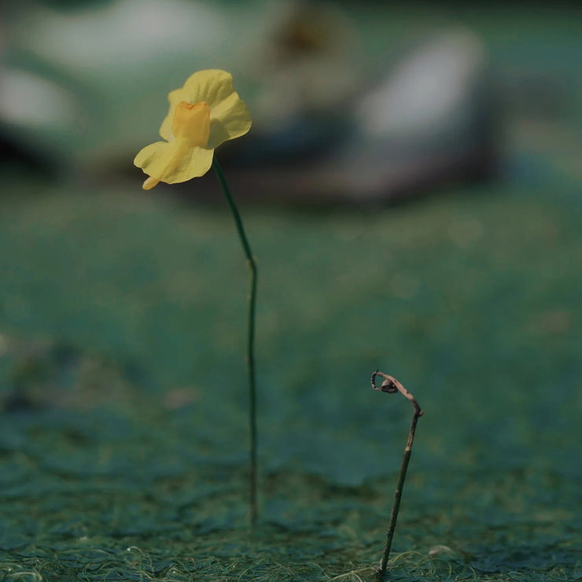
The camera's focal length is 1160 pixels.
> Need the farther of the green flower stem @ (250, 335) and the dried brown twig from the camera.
the green flower stem
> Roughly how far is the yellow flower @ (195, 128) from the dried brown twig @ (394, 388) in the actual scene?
1.7 inches
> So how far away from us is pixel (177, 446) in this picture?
8.6 inches
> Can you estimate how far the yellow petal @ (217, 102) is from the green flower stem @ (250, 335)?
1.4 inches
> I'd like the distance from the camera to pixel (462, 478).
8.1 inches
